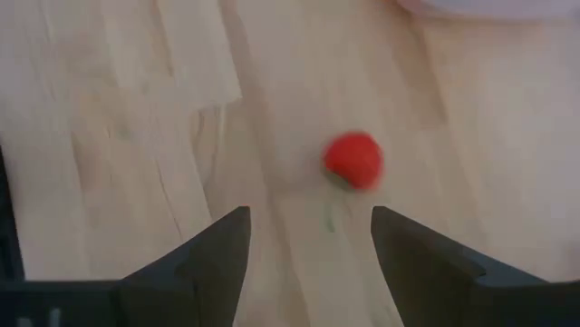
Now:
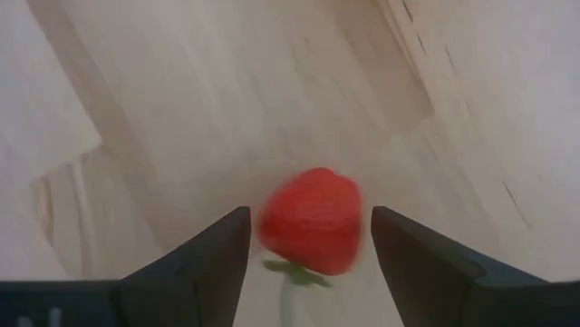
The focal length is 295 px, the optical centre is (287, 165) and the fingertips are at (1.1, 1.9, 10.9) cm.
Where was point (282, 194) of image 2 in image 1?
[341, 142]
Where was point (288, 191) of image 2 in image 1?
[345, 142]
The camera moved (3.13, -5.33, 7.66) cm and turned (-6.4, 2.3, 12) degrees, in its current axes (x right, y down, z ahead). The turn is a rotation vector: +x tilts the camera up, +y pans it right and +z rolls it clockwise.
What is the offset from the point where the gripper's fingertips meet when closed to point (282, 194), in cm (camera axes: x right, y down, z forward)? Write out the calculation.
Match in image 1: (341, 142)
Lens distortion: small
With the camera's turn undone = (341, 142) rotated by (6.4, -2.3, -12) degrees = (320, 99)
Shift in y = 99 − 194 = -95 px
Pixels from centre = 99 − 165 = -66 px
Depth = (focal length × move down − pixels from centre × move ahead) / shift = (295 × (-5.33) − (-66) × 7.66) / (-95) = (-1572.35 − (-505.56)) / (-95) = -1066.79 / (-95) = 11.2 cm
Right of the camera = (x − centre x) × depth / focal length = (282 − 287) × 11.2 / 295 = -0.2 cm
Down from the camera = (y − centre y) × depth / focal length = (194 − 165) × 11.2 / 295 = 1.1 cm
Offset = (right, down, depth) − fingertips = (-0.2, 1.1, 11.2) − (1.1, 1.9, 10.9) = (-1.3, -0.8, 0.3) cm
Between the fingers? maybe
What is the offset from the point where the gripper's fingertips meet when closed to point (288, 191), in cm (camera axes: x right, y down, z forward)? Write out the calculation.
Match in image 1: (345, 142)
Lens distortion: small
With the camera's turn undone = (345, 142) rotated by (6.4, -2.3, -12) degrees = (324, 98)
Shift in y = 98 − 191 = -93 px
Pixels from centre = 98 − 165 = -67 px
Depth = (focal length × move down − pixels from centre × move ahead) / shift = (295 × (-5.33) − (-67) × 7.66) / (-93) = (-1572.35 − (-513.22)) / (-93) = -1059.13 / (-93) = 11.4 cm
Right of the camera = (x − centre x) × depth / focal length = (288 − 287) × 11.4 / 295 = 0.0 cm
Down from the camera = (y − centre y) × depth / focal length = (191 − 165) × 11.4 / 295 = 1.0 cm
Offset = (right, down, depth) − fingertips = (0.0, 1.0, 11.4) − (1.1, 1.9, 10.9) = (-1.1, -0.9, 0.5) cm
Between the fingers? maybe
